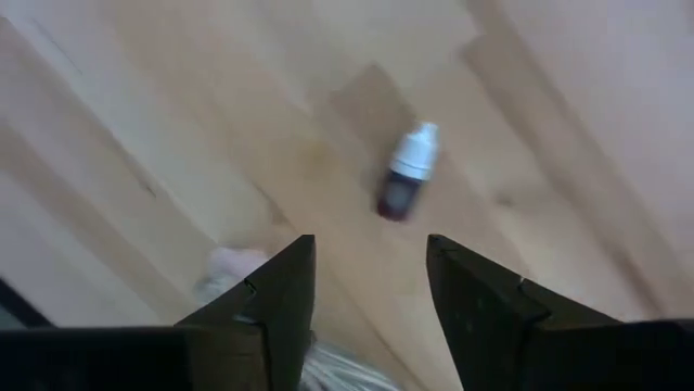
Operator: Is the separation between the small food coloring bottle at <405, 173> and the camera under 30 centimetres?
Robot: yes
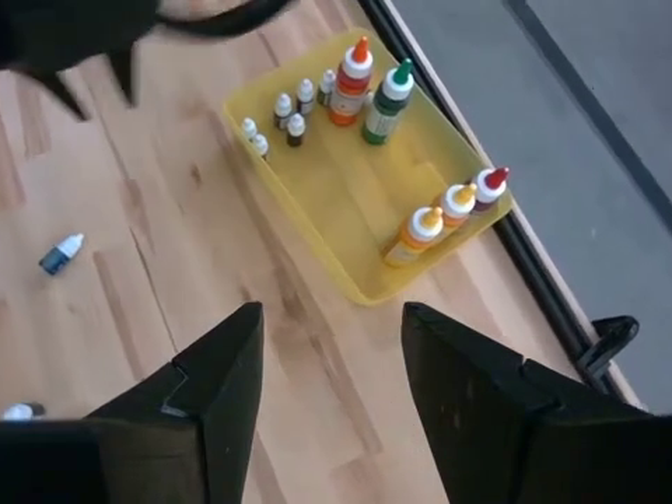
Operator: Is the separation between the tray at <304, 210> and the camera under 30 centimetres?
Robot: no
